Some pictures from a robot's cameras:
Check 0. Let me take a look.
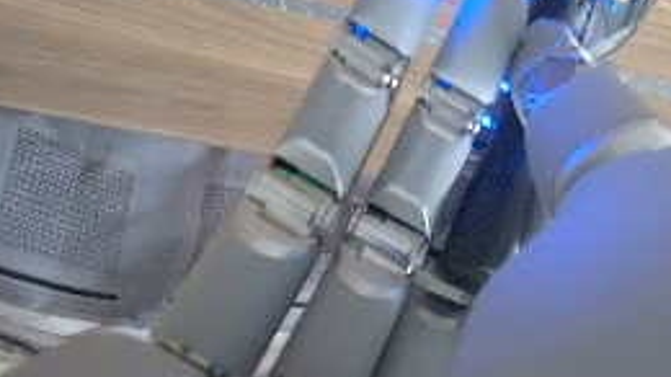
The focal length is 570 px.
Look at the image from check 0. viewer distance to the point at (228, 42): 0.459 m
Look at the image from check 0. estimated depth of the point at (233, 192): 0.633 m
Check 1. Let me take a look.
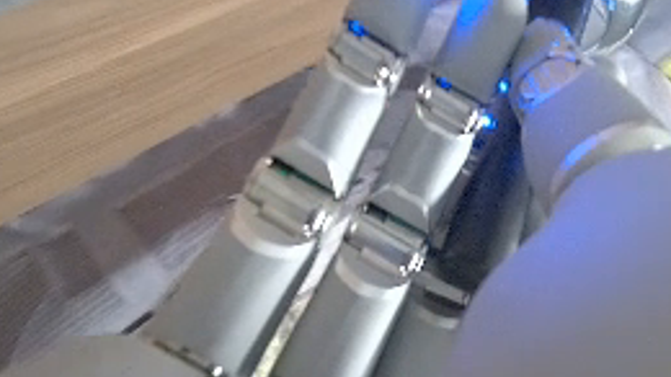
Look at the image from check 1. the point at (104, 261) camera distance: 0.579 m
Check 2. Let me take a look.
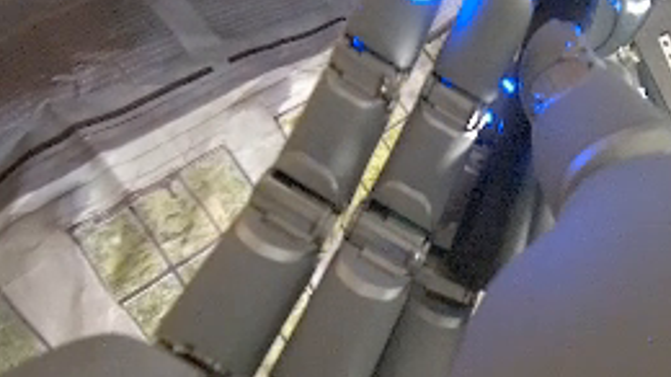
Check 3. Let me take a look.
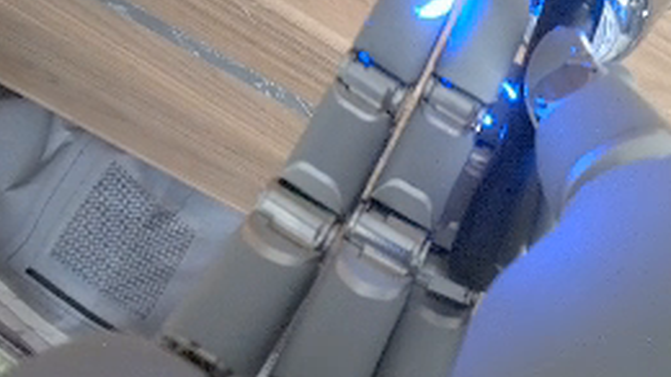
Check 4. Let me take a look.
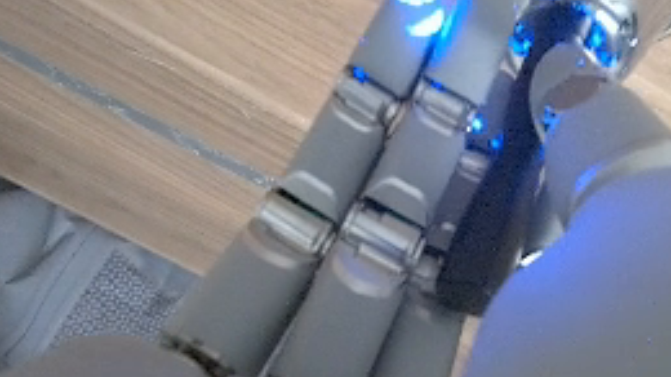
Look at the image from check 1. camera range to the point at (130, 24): 0.479 m
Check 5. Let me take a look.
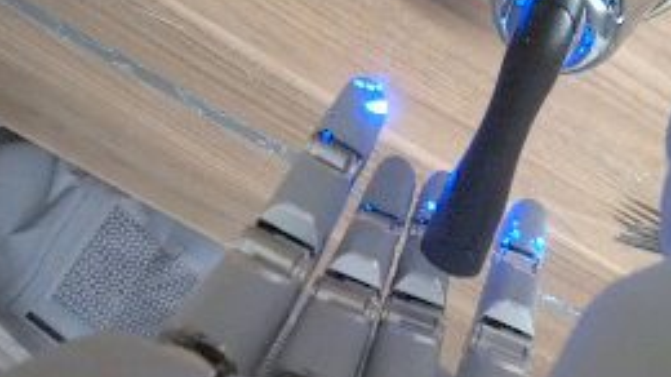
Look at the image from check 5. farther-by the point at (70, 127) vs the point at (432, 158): 0.249 m
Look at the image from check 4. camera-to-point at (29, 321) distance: 0.604 m
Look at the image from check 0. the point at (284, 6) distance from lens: 0.410 m
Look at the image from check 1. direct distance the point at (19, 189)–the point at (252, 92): 0.244 m
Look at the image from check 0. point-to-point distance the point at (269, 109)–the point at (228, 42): 0.096 m
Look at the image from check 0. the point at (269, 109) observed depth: 0.548 m
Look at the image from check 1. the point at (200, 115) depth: 0.667 m
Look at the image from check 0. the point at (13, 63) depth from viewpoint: 0.548 m
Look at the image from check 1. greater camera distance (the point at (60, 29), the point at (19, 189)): the point at (19, 189)
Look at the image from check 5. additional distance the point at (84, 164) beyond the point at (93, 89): 0.154 m
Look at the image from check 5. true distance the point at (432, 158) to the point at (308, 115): 0.081 m
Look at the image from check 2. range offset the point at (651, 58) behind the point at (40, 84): 1.357 m
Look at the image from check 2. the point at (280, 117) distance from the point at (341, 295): 0.558 m
